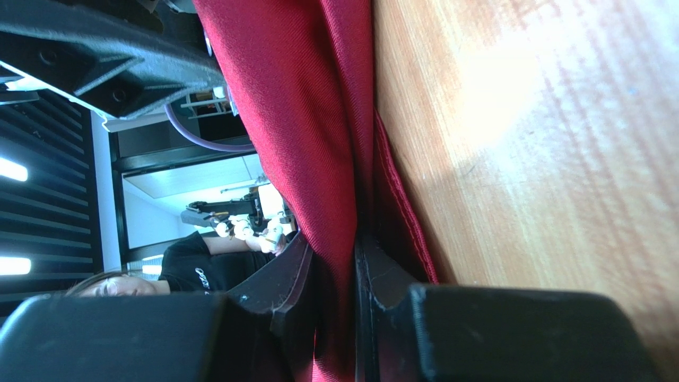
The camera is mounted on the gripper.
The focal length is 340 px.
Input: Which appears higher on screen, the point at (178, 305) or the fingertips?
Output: the fingertips
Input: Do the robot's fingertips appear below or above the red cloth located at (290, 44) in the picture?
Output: below
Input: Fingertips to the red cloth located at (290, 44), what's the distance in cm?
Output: 7.8
